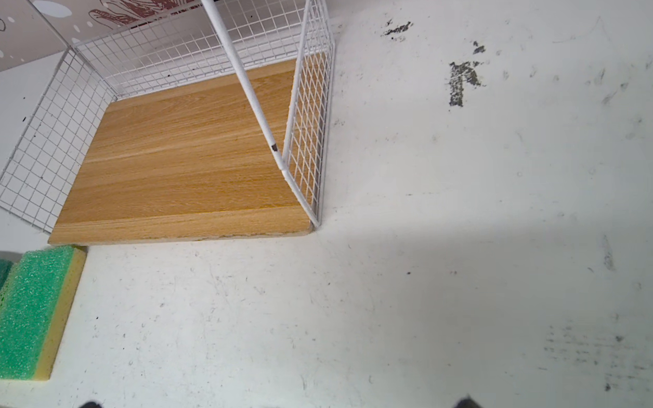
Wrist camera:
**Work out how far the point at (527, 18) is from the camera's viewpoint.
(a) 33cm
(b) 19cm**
a

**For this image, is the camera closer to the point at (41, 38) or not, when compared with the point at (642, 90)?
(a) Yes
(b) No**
b

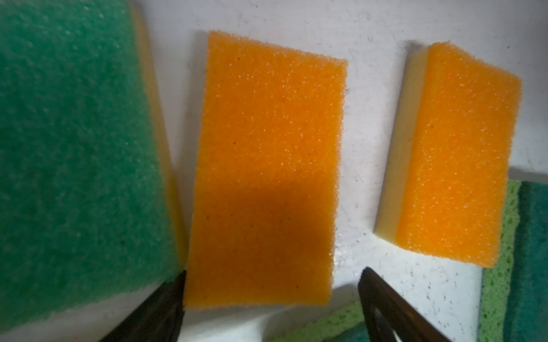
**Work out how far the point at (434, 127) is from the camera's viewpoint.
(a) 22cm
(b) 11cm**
b

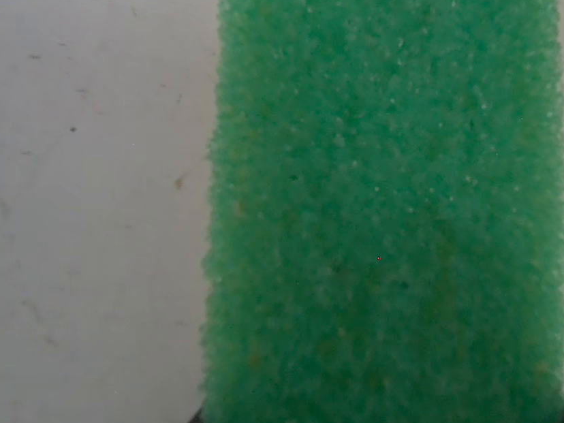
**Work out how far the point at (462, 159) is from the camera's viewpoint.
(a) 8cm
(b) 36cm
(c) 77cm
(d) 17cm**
a

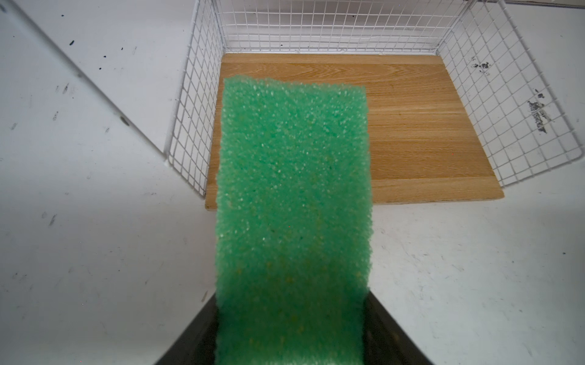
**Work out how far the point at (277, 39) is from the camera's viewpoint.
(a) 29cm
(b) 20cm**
a

